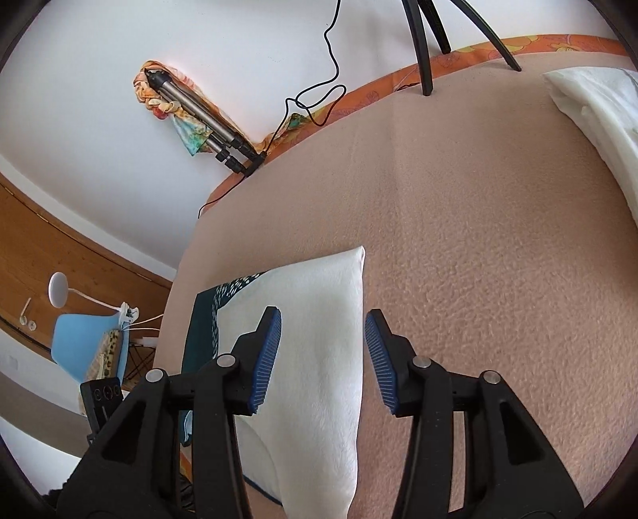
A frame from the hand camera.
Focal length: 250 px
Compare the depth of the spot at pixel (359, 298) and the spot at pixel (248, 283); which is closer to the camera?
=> spot at pixel (359, 298)
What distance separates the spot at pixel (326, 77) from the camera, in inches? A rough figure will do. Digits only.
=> 13
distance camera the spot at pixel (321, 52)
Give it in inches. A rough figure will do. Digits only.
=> 12
